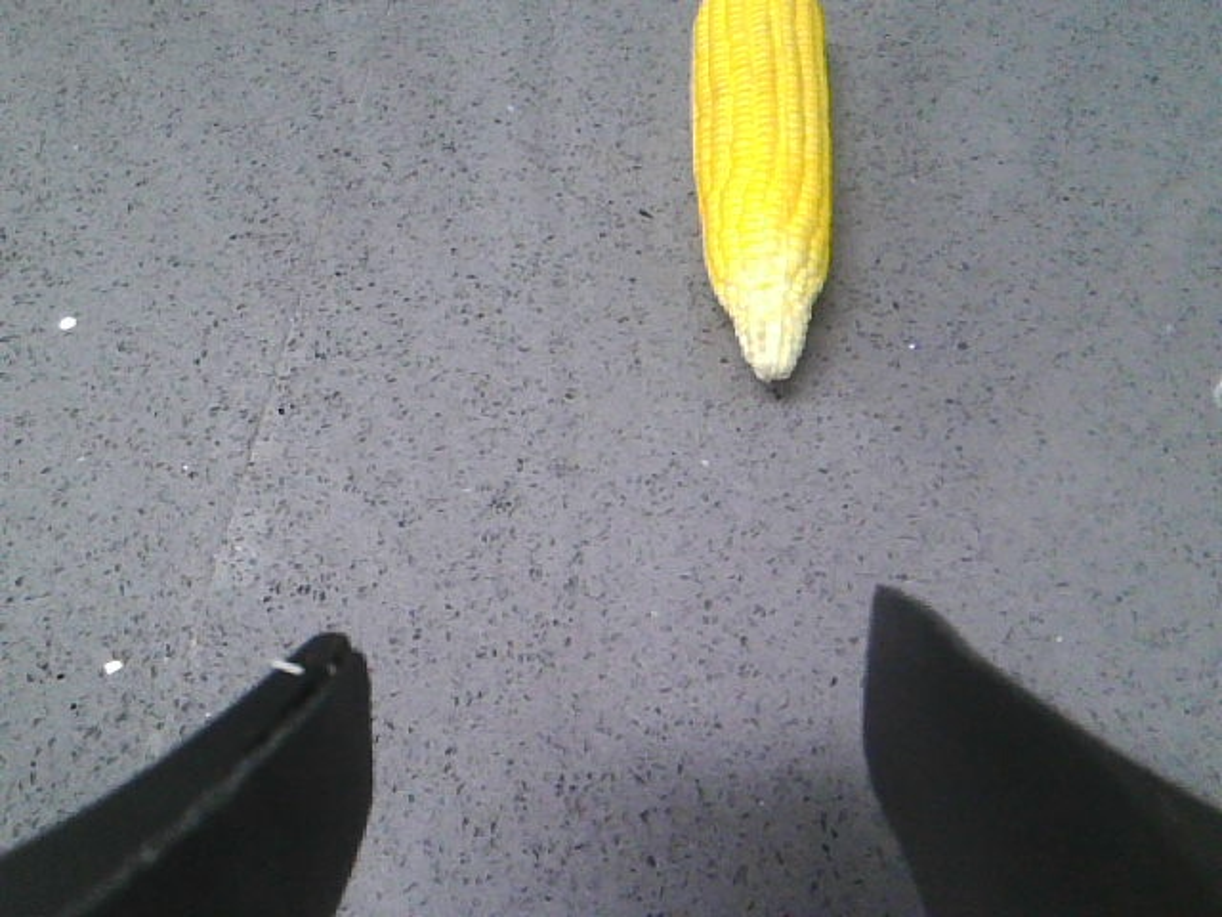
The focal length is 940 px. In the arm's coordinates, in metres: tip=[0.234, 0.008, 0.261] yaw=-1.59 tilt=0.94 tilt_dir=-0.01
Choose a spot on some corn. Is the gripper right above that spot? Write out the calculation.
Corn: pixel (760, 165)
Going straight down, the gripper lands at: (645, 885)
Gap right in the picture ≈ 0.047 m
Gap up in the picture ≈ 0.211 m
Picture right, in the arm's axes = (cos(yaw), sin(yaw)) = (cos(-1.59), sin(-1.59)) = (-0.019, -1.000)
Picture up, in the arm's axes = (-sin(yaw), cos(yaw)) = (1.000, -0.019)
Move = gap right × picture right + gap up × picture up = 0.047 × (-0.019, -1.000) + 0.211 × (1.000, -0.019) = (0.210, -0.051) m
New position = tip + move = (0.234, 0.008) + (0.210, -0.051) = (0.444, -0.043) m
Length of the move = √(0.210² + (-0.051)²) = 0.216 m
Lined up (within 0.02 m)? 0.216 ≥ 0.02, so no
